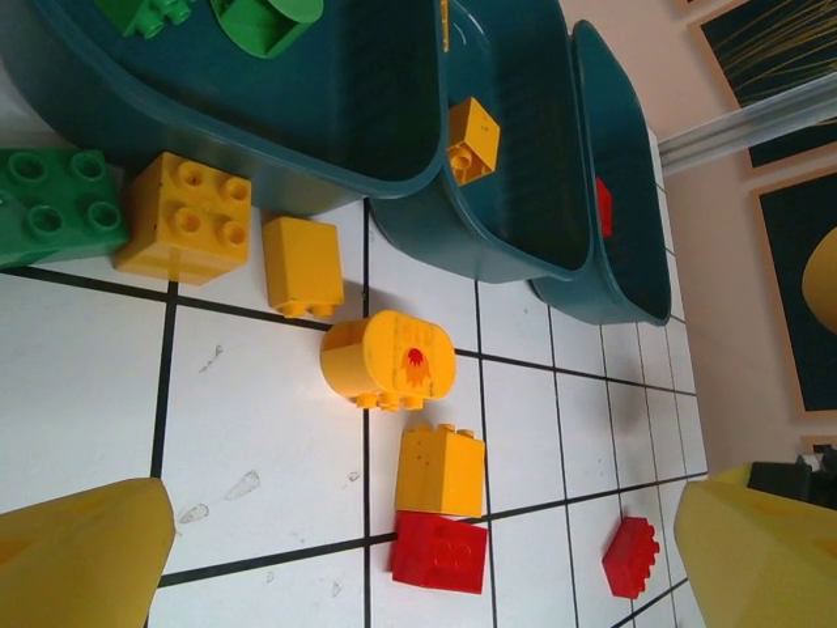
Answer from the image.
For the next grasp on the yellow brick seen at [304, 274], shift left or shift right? left
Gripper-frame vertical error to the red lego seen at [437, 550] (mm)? 136 millimeters down
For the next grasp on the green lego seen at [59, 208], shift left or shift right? left
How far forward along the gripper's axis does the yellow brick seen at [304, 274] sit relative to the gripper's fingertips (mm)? approx. 143 millimeters
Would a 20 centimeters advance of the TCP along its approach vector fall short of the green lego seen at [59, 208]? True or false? false
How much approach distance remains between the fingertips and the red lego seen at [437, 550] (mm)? approx. 102 millimeters
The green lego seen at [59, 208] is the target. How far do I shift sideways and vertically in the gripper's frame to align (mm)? 111 millimeters to the left and 32 millimeters up
